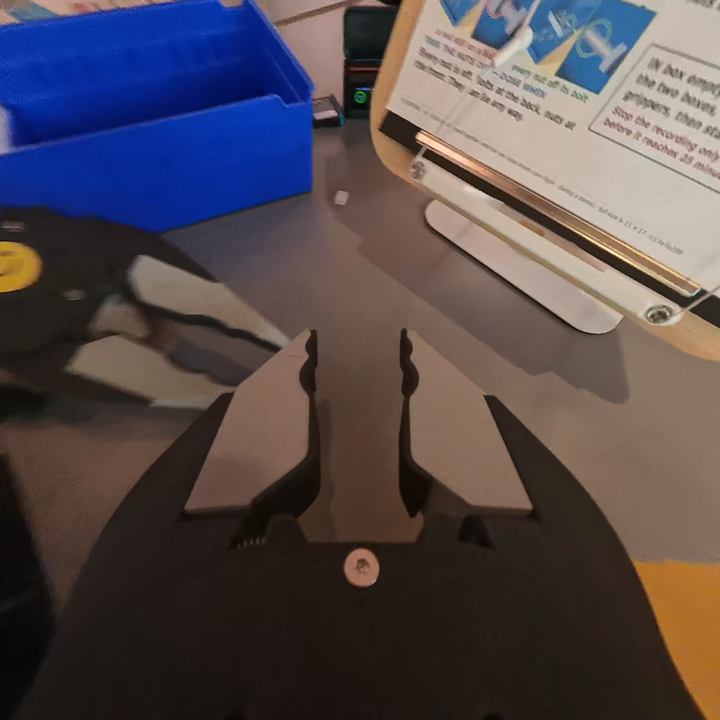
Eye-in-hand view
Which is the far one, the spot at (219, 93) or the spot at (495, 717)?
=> the spot at (219, 93)
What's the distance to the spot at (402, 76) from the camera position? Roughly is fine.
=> about 23 centimeters
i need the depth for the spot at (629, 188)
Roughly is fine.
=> about 19 centimeters
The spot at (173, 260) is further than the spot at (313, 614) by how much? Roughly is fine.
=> about 13 centimeters
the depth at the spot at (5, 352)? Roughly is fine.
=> about 14 centimeters
